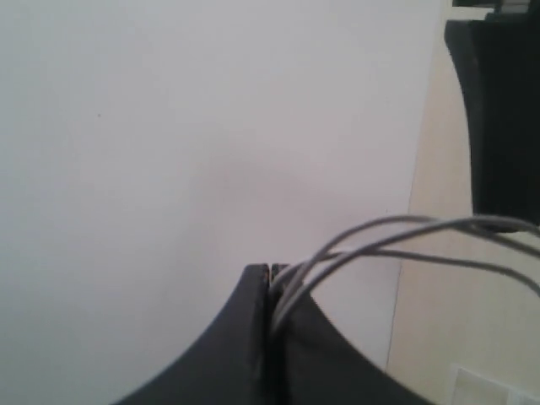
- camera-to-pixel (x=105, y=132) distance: 546 mm
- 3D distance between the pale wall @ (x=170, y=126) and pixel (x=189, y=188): 92 mm
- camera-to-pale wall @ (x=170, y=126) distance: 584 mm
